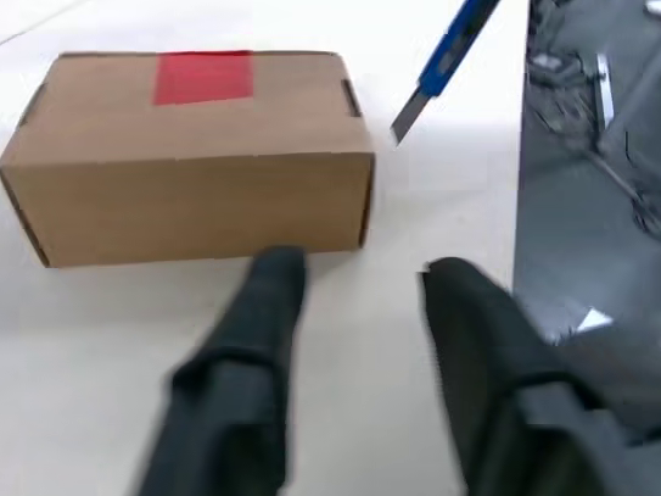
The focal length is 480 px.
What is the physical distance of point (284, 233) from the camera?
0.220m

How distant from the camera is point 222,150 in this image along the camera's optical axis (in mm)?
190

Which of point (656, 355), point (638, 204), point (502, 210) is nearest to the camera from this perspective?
point (502, 210)

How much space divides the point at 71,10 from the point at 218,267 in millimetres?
346

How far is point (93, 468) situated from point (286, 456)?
0.123 m

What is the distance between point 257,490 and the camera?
66mm

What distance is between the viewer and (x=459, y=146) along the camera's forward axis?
0.303 meters

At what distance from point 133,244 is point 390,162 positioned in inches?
5.99

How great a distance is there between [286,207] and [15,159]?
4.17 inches

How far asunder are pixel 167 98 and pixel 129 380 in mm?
123

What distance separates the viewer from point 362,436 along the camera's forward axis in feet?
0.569

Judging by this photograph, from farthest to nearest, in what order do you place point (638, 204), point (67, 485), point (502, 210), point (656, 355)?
point (638, 204)
point (656, 355)
point (502, 210)
point (67, 485)

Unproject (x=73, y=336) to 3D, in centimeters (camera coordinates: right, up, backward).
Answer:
(-10.5, -3.6, -19.4)

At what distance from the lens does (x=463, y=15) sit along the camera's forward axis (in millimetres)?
219

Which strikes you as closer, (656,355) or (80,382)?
(80,382)

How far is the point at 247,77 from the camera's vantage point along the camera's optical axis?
0.760 ft

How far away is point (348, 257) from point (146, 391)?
0.350 feet

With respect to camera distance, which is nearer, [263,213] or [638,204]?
[263,213]

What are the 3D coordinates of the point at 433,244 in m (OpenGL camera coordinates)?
(0.052, 0.002, -0.243)

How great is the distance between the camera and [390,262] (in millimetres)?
233

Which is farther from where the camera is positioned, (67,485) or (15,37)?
(15,37)

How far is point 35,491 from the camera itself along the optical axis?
0.154 m

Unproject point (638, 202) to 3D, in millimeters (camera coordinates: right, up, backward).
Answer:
(971, 143, -1501)
